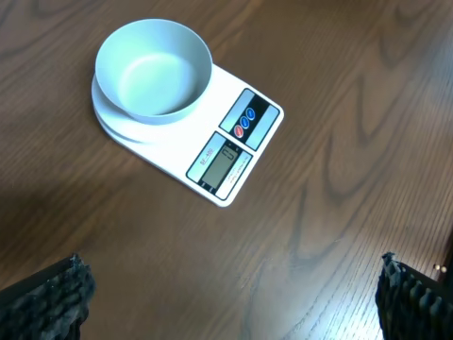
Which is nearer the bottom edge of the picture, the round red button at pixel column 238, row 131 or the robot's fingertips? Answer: the robot's fingertips
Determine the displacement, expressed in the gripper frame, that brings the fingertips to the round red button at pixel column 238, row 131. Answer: 0.1 cm right, then 5.2 cm down, then 29.0 cm forward
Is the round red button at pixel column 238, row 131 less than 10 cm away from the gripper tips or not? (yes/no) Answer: no
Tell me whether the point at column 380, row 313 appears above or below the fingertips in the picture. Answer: below
